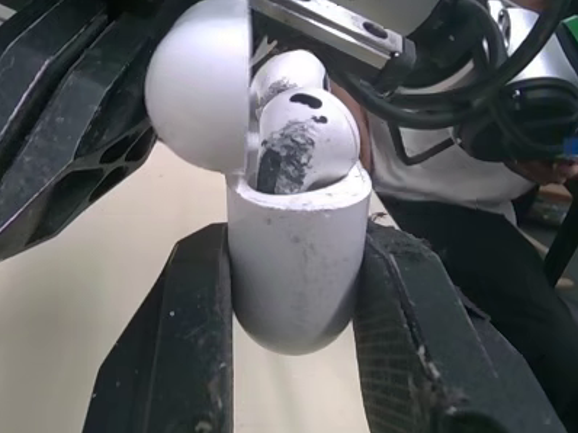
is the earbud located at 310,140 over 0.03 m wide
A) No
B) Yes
A) No
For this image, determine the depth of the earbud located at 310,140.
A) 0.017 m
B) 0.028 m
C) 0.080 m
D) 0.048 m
C) 0.080 m
